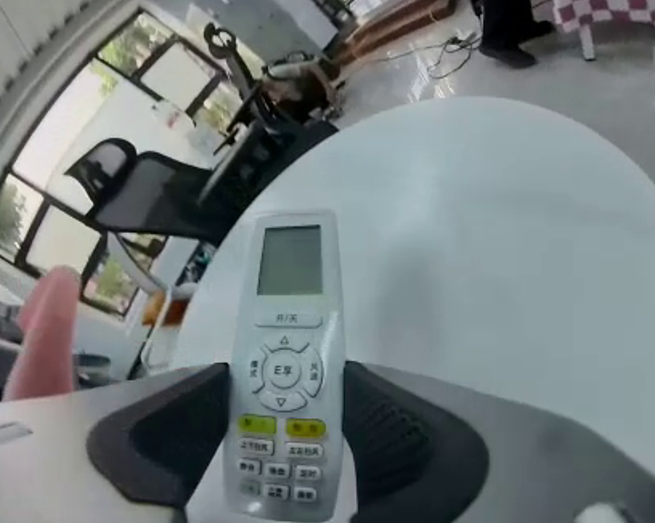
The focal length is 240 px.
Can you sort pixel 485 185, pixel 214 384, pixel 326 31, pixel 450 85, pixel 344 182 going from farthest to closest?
pixel 326 31 → pixel 450 85 → pixel 344 182 → pixel 485 185 → pixel 214 384

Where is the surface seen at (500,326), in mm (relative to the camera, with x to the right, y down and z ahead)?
(84, 32, 107)

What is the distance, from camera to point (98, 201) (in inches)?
23.08

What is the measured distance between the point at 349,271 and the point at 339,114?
2.366 meters

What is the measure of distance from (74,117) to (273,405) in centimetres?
373.3

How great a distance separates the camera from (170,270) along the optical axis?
7.939 ft

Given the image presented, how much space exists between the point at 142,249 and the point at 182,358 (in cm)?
293.1

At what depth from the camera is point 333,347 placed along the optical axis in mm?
99

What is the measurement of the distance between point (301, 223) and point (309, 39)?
388.5cm

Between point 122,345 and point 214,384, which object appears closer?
point 214,384

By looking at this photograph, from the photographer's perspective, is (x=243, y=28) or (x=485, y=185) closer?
(x=485, y=185)

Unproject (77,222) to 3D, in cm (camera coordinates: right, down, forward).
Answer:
(-291.2, -43.8, 194.7)

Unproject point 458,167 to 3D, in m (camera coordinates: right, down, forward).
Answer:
(0.094, -0.065, 0.159)

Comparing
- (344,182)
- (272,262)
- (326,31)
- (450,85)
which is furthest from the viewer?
(326,31)

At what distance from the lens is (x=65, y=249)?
190.0cm

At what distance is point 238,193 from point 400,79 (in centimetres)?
187.9

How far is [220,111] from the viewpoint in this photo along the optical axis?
279.5cm

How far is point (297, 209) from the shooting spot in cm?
28.6

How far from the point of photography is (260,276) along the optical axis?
0.106 m

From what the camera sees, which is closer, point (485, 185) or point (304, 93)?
point (485, 185)

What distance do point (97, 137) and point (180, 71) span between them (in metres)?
1.396

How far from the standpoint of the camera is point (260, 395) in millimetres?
86

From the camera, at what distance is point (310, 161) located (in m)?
0.306
